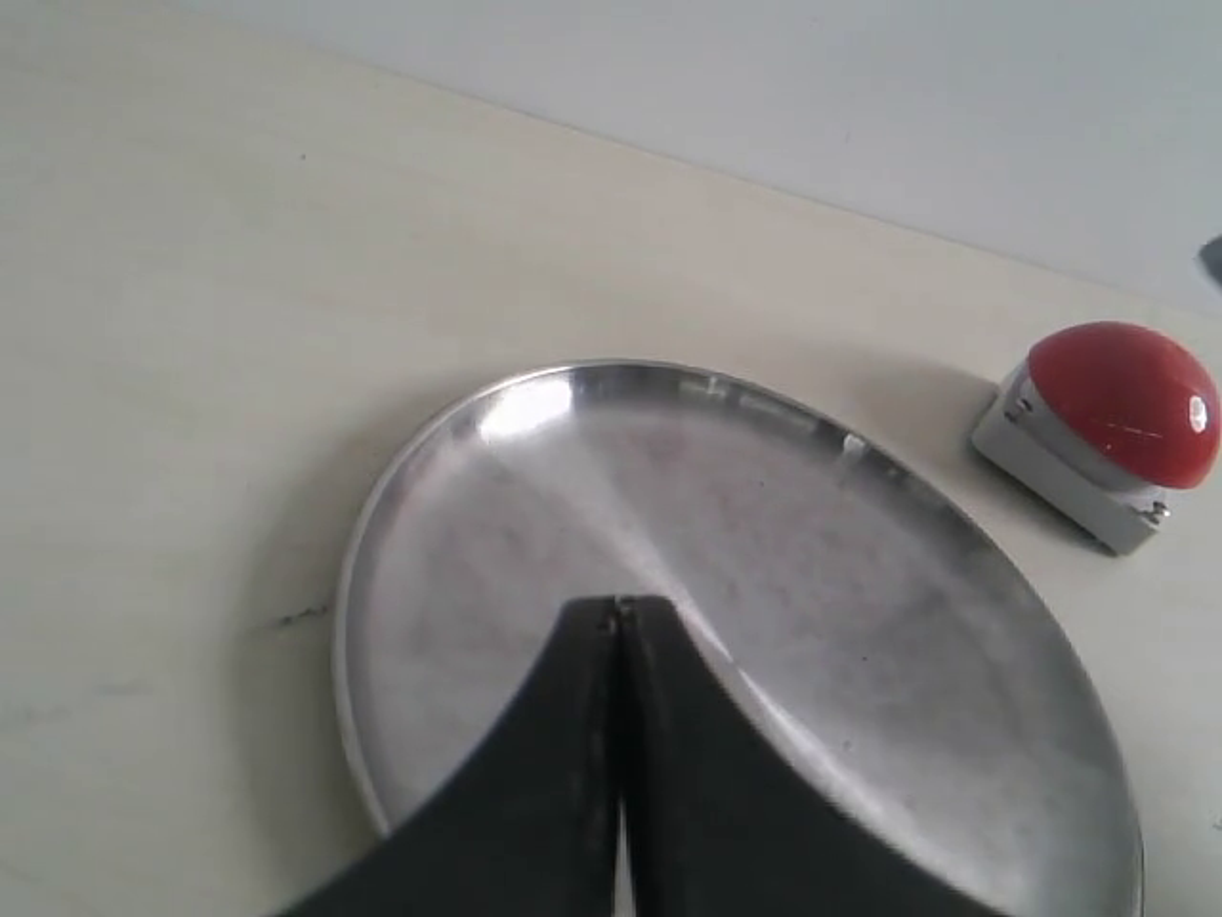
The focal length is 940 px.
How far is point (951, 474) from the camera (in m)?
0.430
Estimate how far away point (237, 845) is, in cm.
22.1
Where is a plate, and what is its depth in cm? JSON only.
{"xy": [802, 554], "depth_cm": 35.2}
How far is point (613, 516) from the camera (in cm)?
33.4
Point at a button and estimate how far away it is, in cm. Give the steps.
Pixel: (1127, 402)
Opposite edges: (1050, 503), (1171, 340)
Apparent size = sqrt((1171 - 1050)^2 + (503 - 340)^2) = 203 px
True size ≈ 8.5 cm
Depth = focal length * true size / apparent size = 940 * 8.5 / 203 = 39.4 cm
